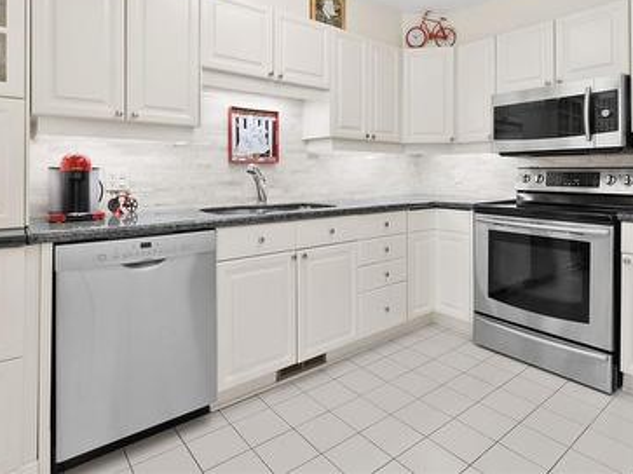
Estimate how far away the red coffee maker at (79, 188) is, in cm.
196.0
